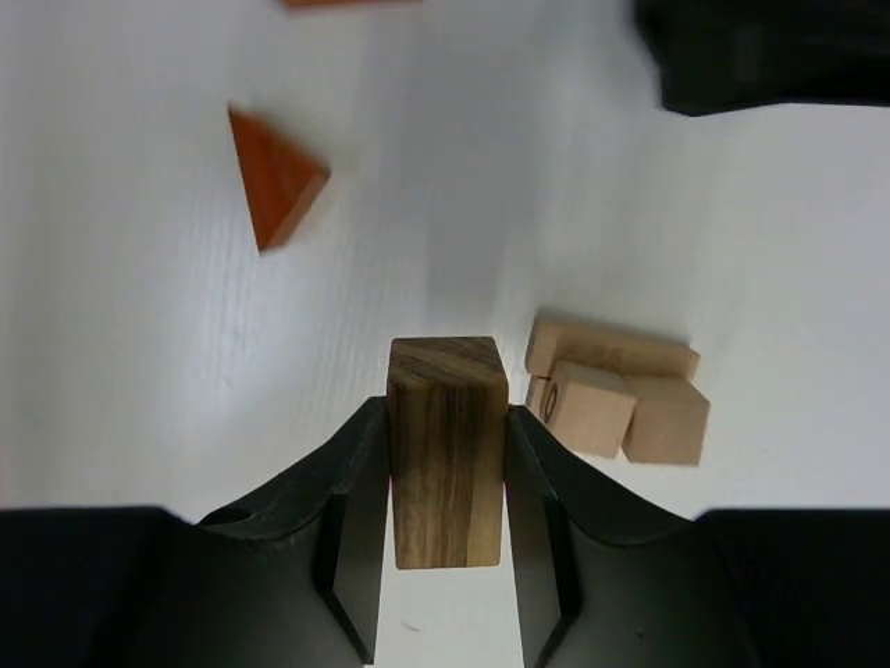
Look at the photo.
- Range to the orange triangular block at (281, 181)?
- The camera is 0.218 m from the orange triangular block at (281, 181).
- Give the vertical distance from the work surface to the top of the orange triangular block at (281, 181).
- Its top is 0.029 m up.
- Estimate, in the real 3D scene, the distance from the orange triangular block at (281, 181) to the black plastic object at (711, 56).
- Approximately 0.158 m.
